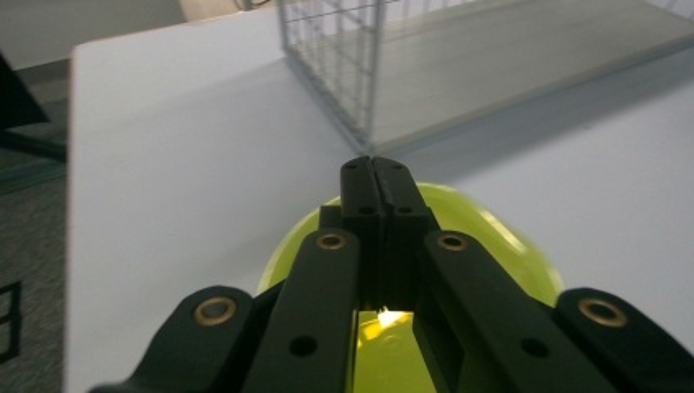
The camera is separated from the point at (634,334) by 0.056 metres.
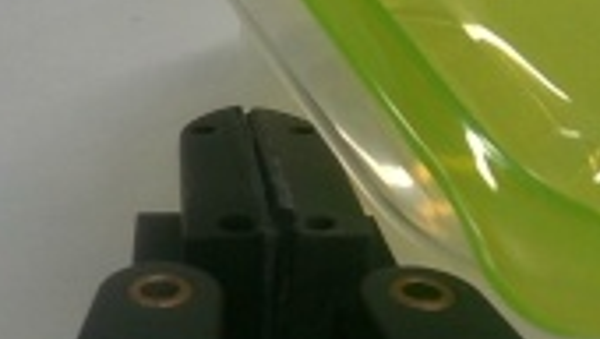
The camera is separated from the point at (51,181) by 0.129 metres.
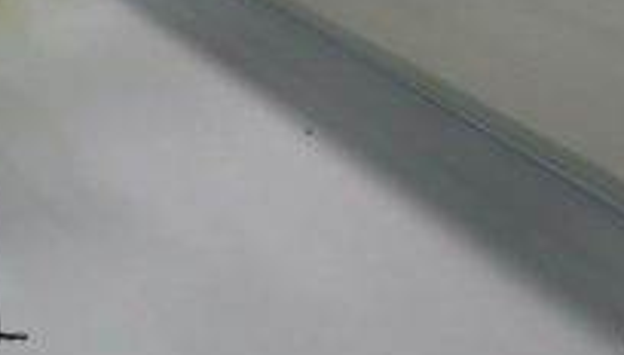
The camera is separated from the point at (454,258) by 0.230 metres.
